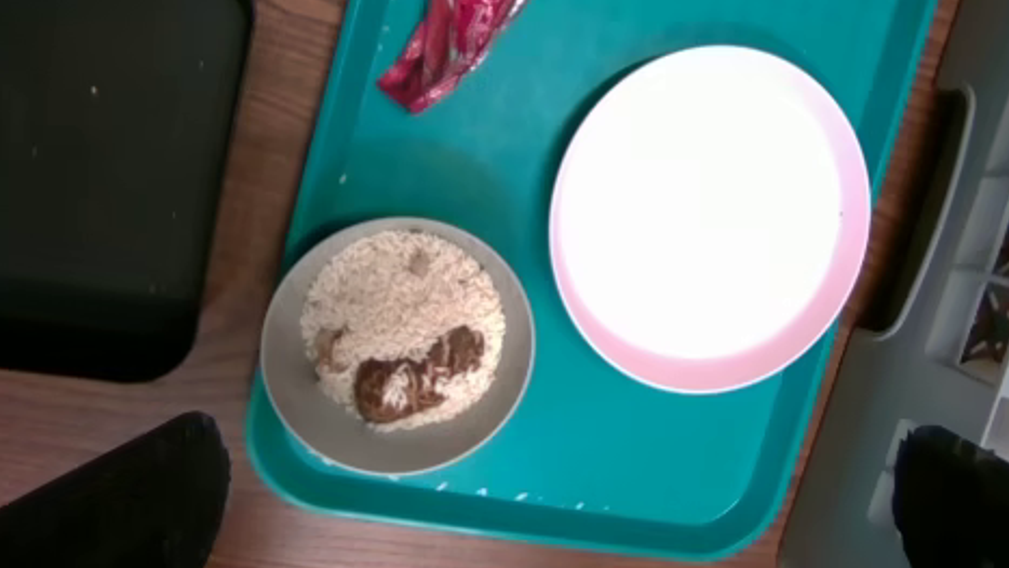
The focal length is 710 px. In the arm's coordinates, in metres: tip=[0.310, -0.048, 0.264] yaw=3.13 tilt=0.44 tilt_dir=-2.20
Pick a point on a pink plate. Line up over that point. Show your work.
Pink plate: at (707, 236)
Where the gripper would land: (425, 221)
Gap right in the picture ≈ 0.154 m
Gap up in the picture ≈ -0.014 m
Picture right, in the arm's axes = (cos(yaw), sin(yaw)) = (cos(3.13), sin(3.13)) = (-1.000, 0.012)
Picture up, in the arm's axes = (-sin(yaw), cos(yaw)) = (-0.012, -1.000)
Move = gap right × picture right + gap up × picture up = 0.154 × (-1.000, 0.012) + (-0.014) × (-0.012, -1.000) = (-0.154, 0.016) m
Target = tip + move = (0.310, -0.048) + (-0.154, 0.016) = (0.156, -0.032) m
Distance to move = √((-0.154)² + 0.016²) = 0.155 m
Lined up before the move (within 0.02 m)? 0.155 ≥ 0.02, so no
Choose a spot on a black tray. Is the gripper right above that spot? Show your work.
Black tray: at (59, 22)
Where the gripper would land: (425, 221)
Gap right in the picture ≈ -0.156 m
Gap up in the picture ≈ 0.089 m
Picture right, in the arm's axes = (cos(yaw), sin(yaw)) = (cos(3.13), sin(3.13)) = (-1.000, 0.012)
Picture up, in the arm's axes = (-sin(yaw), cos(yaw)) = (-0.012, -1.000)
Move = gap right × picture right + gap up × picture up = -0.156 × (-1.000, 0.012) + 0.089 × (-0.012, -1.000) = (0.155, -0.091) m
Target = tip + move = (0.310, -0.048) + (0.155, -0.091) = (0.465, -0.139) m
Distance to move = √(0.155² + (-0.091)²) = 0.180 m
Lined up (within 0.02 m)? 0.180 ≥ 0.02, so no
